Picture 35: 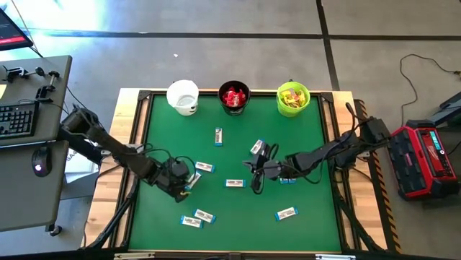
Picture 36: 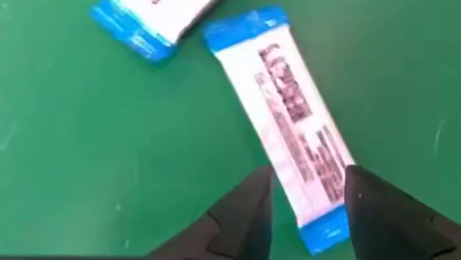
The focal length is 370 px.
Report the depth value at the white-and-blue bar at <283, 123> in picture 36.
0.135 m
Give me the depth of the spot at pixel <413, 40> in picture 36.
0.148 m
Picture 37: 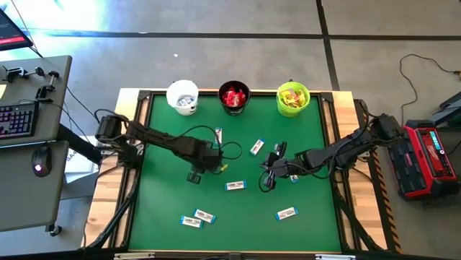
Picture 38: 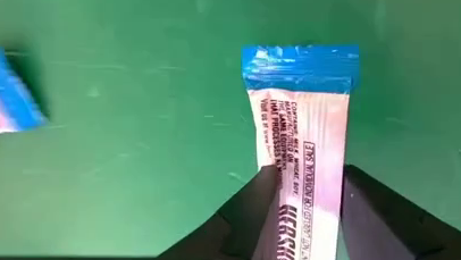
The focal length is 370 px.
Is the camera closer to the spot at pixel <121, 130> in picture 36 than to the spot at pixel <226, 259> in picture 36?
no
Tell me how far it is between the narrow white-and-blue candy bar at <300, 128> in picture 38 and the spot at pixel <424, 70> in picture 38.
0.050 m
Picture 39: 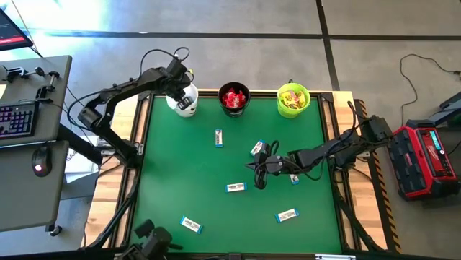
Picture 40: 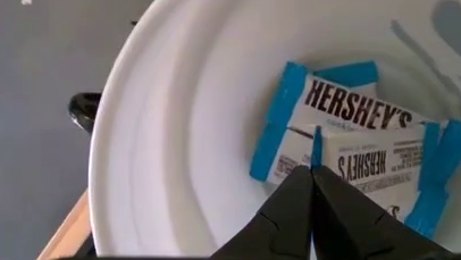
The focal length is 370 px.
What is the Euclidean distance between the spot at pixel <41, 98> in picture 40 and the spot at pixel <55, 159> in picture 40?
0.223 m
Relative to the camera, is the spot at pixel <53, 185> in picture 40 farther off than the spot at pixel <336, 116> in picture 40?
yes
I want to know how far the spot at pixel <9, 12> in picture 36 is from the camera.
0.149 m
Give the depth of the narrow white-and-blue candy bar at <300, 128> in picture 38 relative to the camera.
0.101 m
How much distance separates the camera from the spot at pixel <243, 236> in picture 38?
0.065 m
